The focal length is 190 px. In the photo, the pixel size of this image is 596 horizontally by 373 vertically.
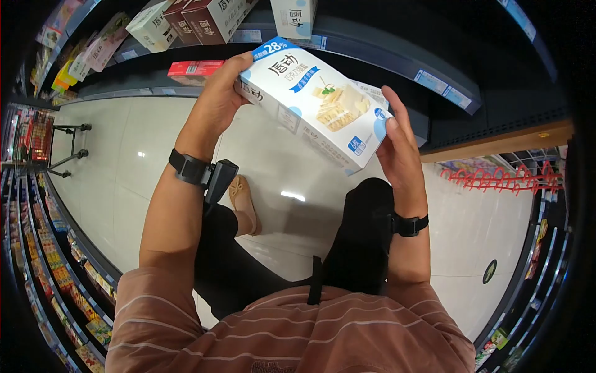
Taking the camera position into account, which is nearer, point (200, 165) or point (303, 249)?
point (200, 165)

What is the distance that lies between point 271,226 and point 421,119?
0.722 meters

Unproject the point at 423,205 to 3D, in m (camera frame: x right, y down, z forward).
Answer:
(0.229, 0.034, 0.261)

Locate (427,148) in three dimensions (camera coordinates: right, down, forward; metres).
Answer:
(0.506, -0.130, 0.544)

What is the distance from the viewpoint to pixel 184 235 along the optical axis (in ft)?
0.824

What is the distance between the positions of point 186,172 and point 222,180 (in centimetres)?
5.6

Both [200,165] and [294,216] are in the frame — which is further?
[294,216]

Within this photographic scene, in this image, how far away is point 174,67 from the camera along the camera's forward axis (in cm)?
48.7

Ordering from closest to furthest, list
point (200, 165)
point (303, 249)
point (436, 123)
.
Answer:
point (200, 165), point (436, 123), point (303, 249)

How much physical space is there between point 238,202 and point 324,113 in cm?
58.2

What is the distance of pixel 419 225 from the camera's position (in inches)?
10.46

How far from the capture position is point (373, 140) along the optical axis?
0.227 m

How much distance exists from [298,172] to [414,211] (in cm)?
54.1

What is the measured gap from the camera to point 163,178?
0.235 metres

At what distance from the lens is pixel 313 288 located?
368 mm

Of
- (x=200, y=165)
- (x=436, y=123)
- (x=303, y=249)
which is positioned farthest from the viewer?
(x=303, y=249)

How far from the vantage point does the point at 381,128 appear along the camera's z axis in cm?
23.2

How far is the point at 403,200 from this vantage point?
27.9cm

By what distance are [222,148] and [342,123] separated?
0.675 meters

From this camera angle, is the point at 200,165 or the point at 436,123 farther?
the point at 436,123

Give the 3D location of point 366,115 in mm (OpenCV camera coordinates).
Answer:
(107, -94, 230)

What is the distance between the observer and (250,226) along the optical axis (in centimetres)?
66.7

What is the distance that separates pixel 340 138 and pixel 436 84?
317 millimetres
